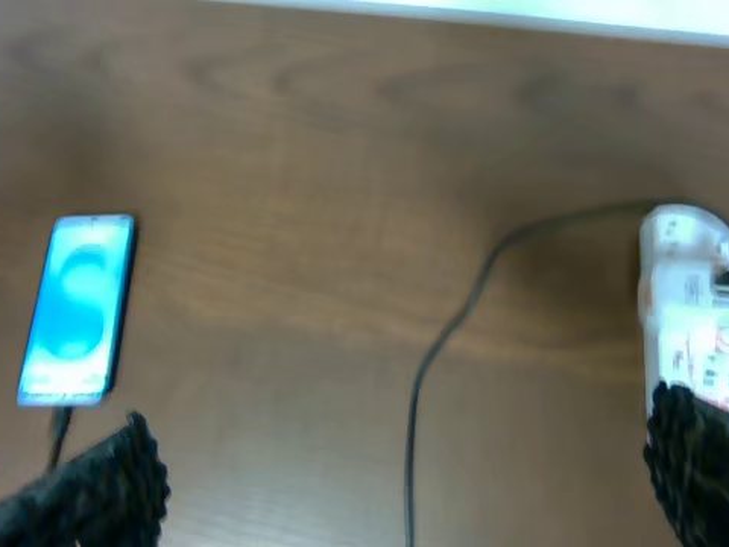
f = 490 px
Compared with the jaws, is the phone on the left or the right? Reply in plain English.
Pretty sure it's left.
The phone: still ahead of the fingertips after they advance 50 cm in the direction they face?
No.
